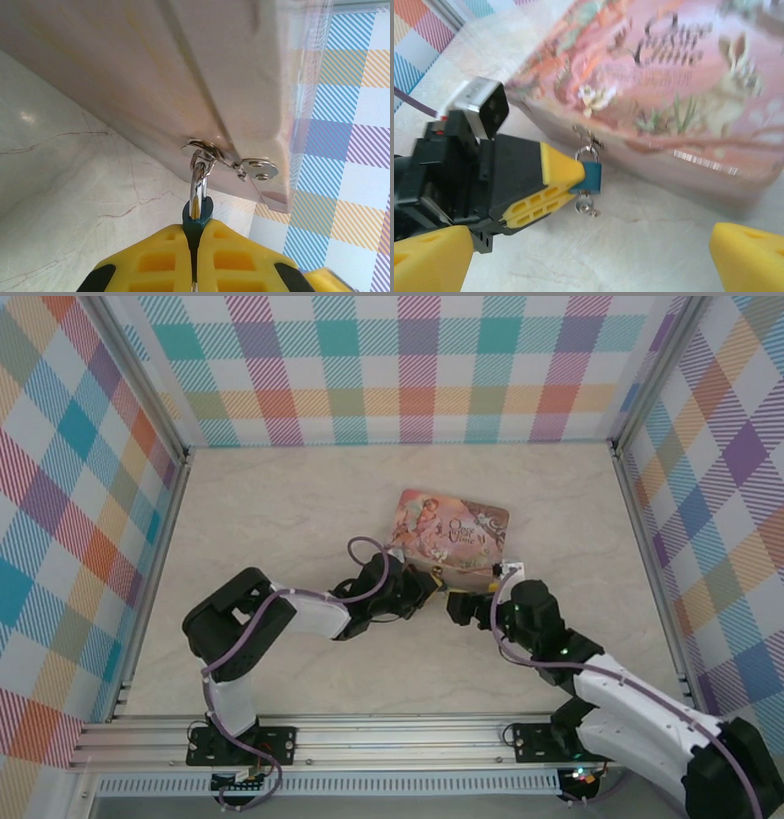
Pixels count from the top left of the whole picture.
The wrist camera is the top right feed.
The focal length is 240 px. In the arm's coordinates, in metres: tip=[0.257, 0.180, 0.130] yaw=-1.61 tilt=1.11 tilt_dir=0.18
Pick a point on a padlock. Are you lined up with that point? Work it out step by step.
Padlock: at (590, 175)
Going straight down, the gripper lands at: (653, 273)
Gap right in the picture ≈ -0.026 m
Gap up in the picture ≈ 0.063 m
Picture right, in the arm's axes = (cos(yaw), sin(yaw)) = (cos(-1.61), sin(-1.61)) = (-0.039, -0.999)
Picture up, in the arm's axes = (-sin(yaw), cos(yaw)) = (0.999, -0.039)
Move = gap right * picture right + gap up * picture up = -0.026 * (-0.039, -0.999) + 0.063 * (0.999, -0.039) = (0.064, 0.024) m
Target = tip + move = (0.257, 0.180) + (0.064, 0.024) = (0.321, 0.204) m
Distance to move = sqrt(0.064^2 + 0.024^2) = 0.068 m
Lined up (within 0.02 m)? 0.068 >= 0.02, so no
